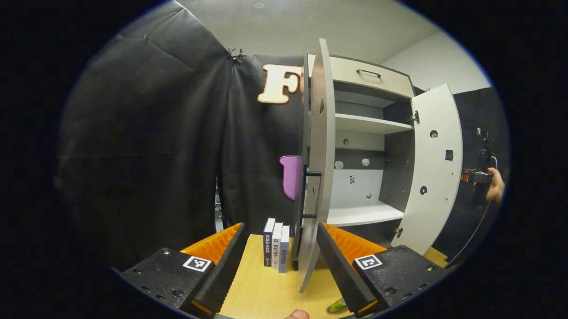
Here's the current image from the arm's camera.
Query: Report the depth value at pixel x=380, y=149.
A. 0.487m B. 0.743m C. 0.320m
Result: B.
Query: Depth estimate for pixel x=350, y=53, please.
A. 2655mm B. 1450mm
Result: B.
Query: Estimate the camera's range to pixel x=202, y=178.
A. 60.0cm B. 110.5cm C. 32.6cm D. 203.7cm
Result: A.
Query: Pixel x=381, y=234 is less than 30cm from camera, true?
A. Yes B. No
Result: B.
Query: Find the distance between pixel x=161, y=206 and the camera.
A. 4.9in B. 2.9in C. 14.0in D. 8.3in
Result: C.
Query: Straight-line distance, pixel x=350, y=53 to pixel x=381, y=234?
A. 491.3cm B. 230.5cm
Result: B.
